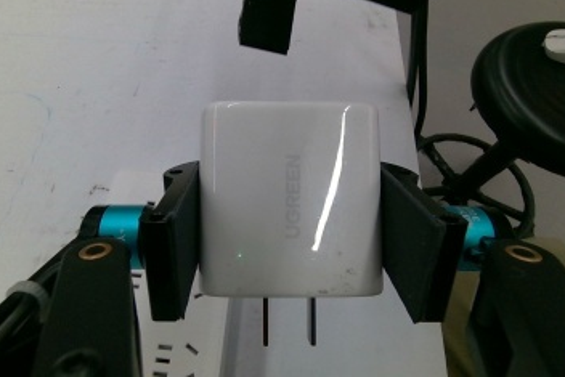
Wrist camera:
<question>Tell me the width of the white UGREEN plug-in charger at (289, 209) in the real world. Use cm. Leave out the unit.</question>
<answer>4.5</answer>
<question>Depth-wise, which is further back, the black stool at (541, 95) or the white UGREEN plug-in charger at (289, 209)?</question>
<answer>black stool</answer>
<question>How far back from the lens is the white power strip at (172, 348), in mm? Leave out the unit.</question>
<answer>183</answer>
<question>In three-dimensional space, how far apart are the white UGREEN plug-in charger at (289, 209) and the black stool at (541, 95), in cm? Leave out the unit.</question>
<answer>64.2</answer>
